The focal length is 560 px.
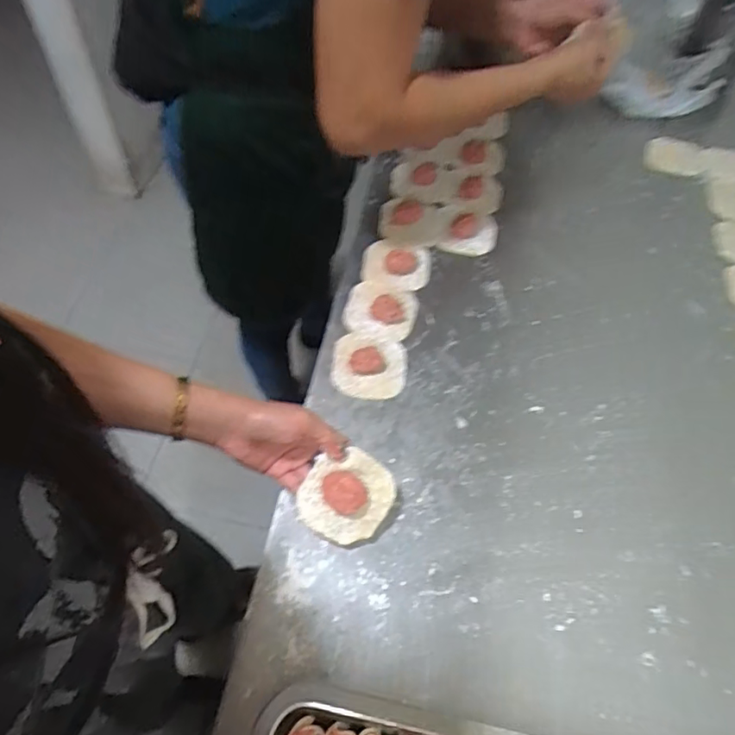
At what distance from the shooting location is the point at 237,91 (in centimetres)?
69.4

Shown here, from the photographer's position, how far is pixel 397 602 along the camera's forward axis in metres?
0.494

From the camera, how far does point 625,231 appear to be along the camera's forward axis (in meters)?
0.754

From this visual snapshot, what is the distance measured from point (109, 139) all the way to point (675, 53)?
1587mm

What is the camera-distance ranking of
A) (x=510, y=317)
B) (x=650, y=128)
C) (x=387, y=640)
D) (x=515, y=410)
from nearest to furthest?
1. (x=387, y=640)
2. (x=515, y=410)
3. (x=510, y=317)
4. (x=650, y=128)

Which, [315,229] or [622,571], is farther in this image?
[315,229]

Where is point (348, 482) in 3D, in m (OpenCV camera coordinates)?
(-0.017, 0.102, 0.498)

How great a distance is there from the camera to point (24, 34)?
160.6 centimetres

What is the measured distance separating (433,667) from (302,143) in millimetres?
609

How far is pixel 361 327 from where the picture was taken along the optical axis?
2.114 ft

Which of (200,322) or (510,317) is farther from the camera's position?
(200,322)

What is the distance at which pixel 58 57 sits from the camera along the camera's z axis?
1618 millimetres

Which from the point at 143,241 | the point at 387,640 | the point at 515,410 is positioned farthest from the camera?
the point at 143,241

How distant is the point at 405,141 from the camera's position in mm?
659

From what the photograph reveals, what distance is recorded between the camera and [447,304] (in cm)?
68.1

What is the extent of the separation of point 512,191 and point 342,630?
579 mm

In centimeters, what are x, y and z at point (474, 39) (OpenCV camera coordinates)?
(15.4, -47.2, 80.5)

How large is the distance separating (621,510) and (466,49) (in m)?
0.705

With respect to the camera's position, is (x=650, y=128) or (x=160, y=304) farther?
(x=160, y=304)

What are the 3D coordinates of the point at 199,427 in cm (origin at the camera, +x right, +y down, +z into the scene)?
(-14.2, 5.1, 47.3)

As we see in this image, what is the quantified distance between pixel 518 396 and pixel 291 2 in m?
0.552

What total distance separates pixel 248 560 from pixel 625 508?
91.0cm

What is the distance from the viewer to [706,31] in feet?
2.671
